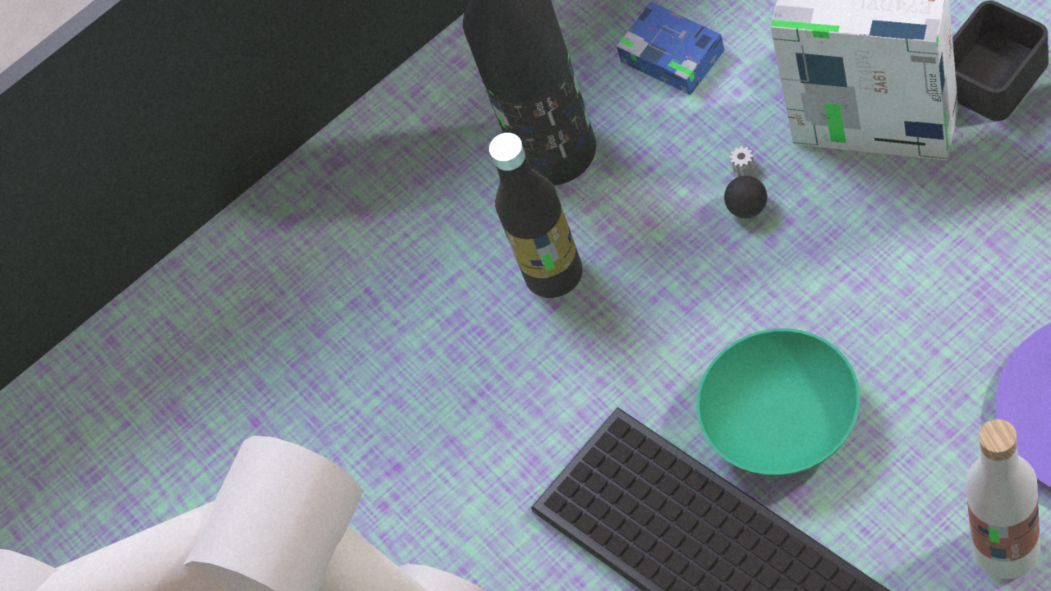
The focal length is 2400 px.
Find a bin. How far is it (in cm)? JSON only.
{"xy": [998, 59], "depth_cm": 241.5}
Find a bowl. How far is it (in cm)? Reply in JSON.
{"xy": [777, 401], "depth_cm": 227.5}
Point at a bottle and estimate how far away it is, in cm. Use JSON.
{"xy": [1002, 505], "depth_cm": 202.1}
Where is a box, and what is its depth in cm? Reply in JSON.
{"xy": [868, 75], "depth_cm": 227.5}
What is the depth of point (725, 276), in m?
2.358
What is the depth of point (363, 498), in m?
2.318
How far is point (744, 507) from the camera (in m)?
2.213
